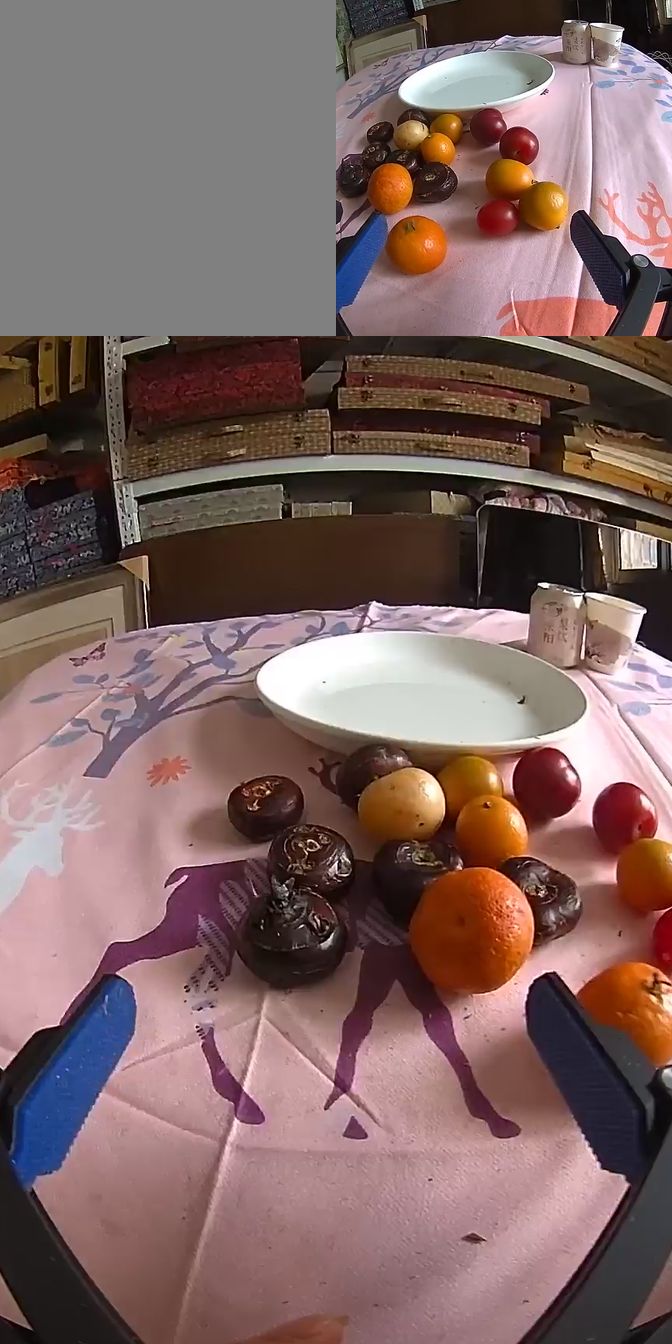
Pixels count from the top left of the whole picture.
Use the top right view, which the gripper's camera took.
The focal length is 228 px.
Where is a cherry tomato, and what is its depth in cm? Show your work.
Location: (498, 217)
Opposite edges: (477, 218), (520, 218)
Apparent size = 520 − 477 = 43 px
Actual size ≈ 3.1 cm
Depth = focal length × actual size / apparent size = 228 × 3.1 / 43 = 16.4 cm
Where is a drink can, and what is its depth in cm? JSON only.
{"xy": [576, 42], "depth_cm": 39.1}
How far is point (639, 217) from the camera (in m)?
0.146
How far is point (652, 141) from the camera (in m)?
0.204
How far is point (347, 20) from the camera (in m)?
1.281
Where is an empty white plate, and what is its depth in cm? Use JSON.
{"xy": [477, 82], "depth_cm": 39.0}
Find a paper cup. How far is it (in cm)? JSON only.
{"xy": [606, 44], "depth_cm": 35.7}
